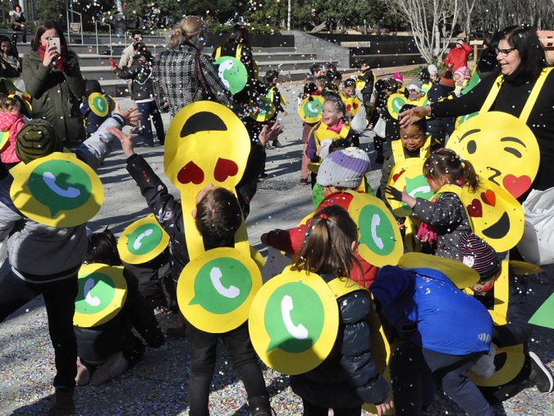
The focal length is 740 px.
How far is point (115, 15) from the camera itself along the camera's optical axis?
20336mm

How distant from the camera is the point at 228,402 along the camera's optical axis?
3960 millimetres

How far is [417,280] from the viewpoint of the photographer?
10.7ft

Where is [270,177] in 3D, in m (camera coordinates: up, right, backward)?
(0.44, -0.09, -10.49)

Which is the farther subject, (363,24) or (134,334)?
(363,24)

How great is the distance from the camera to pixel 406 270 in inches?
129

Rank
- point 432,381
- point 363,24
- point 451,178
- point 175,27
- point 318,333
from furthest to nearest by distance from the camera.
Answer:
1. point 363,24
2. point 175,27
3. point 451,178
4. point 432,381
5. point 318,333

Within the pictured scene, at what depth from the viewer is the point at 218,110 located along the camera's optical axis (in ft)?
12.9

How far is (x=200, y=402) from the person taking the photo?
3.44 m

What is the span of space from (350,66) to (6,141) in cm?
2683

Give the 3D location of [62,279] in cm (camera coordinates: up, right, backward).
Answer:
(-36, -108, -375)

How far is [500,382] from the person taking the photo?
153 inches

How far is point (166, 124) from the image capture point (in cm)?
1615

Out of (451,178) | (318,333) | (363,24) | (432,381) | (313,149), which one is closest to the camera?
(318,333)

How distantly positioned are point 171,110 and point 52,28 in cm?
160

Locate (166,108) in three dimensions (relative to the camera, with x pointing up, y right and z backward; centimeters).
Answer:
(69, -77, -515)

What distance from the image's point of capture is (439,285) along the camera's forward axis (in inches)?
129

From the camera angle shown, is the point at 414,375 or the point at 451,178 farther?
the point at 451,178

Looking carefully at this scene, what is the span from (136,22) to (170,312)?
20957mm

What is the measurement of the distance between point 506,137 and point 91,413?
2.83 m

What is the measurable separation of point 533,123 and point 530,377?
1.49 m

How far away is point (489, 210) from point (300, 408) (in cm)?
152

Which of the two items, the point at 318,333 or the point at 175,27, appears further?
the point at 175,27
